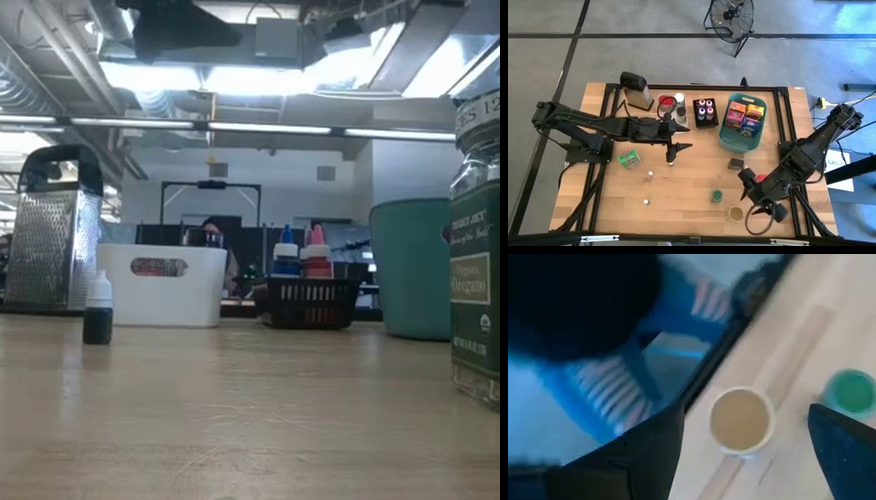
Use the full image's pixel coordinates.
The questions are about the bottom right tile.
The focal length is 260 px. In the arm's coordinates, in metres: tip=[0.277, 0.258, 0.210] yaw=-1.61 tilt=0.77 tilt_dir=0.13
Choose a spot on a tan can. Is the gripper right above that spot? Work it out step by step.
Tan can: at (742, 418)
Spot straight below the gripper: (759, 447)
Error right in the image ≈ -0.013 m
Error up in the image ≈ 0.024 m
Image right, in the arm's axes = (cos(yaw), sin(yaw)) = (cos(-1.61), sin(-1.61)) = (-0.039, -0.999)
Image up, in the arm's axes = (-sin(yaw), cos(yaw)) = (0.999, -0.039)
Move = error right × image right + error up × image up = -0.013 × (-0.039, -0.999) + 0.024 × (0.999, -0.039) = (0.024, 0.012) m
Target = tip + move = (0.277, 0.258) + (0.024, 0.012) = (0.301, 0.270) m
Length of the move = √(0.024² + 0.012²) = 0.027 m
Lined up (within 0.02 m)? 0.027 ≥ 0.02, so no
